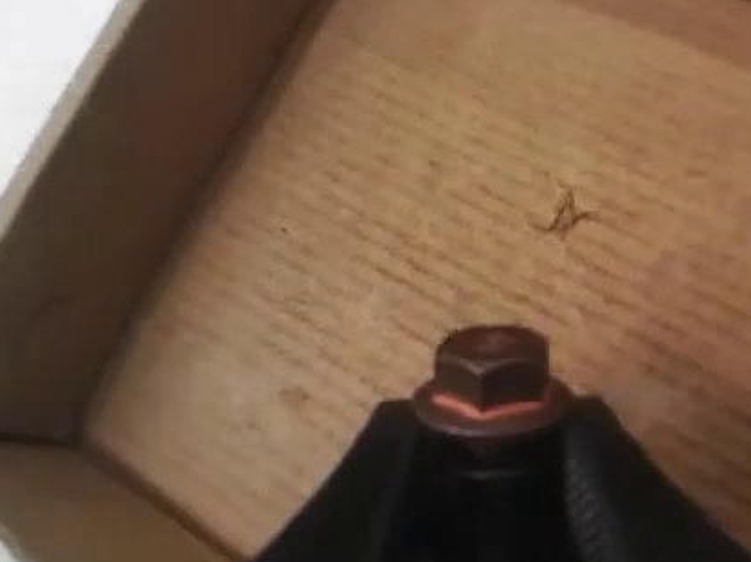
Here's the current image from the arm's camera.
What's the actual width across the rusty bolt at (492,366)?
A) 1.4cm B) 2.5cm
A
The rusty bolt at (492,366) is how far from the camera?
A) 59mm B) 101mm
B
